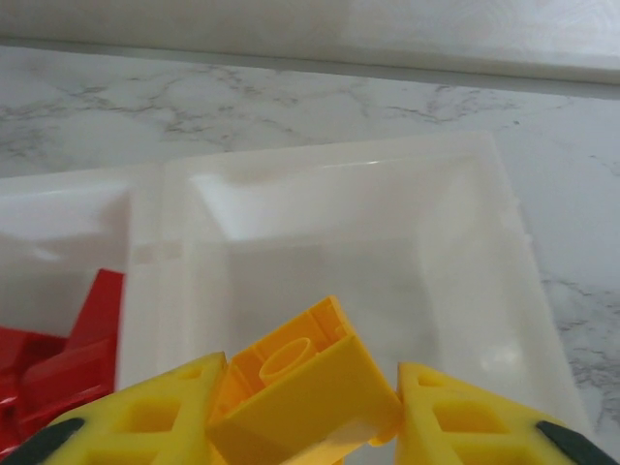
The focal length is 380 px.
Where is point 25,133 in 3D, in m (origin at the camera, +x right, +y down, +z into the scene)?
(-0.179, -0.064, 0.237)

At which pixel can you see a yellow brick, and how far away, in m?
(295, 383), 0.066 m

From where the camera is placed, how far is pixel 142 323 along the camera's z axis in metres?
0.115

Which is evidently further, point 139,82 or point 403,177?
point 139,82

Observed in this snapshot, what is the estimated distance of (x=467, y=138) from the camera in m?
0.139

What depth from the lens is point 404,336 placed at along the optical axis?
18.8 centimetres

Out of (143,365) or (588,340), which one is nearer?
(143,365)

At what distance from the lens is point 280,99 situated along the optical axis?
244 mm

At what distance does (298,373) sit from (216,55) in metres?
0.259

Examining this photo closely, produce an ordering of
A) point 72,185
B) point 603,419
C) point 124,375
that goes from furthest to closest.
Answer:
point 603,419 → point 72,185 → point 124,375

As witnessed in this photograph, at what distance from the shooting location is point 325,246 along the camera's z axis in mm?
203

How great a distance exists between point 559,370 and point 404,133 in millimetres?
161

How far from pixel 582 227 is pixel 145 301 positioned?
0.732 ft

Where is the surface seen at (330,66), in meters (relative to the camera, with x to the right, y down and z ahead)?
(0.015, -0.119, 0.266)

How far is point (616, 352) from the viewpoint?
18.5cm

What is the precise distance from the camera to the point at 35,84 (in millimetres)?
252

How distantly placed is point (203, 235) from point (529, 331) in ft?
0.372

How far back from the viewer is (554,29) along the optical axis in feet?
0.759
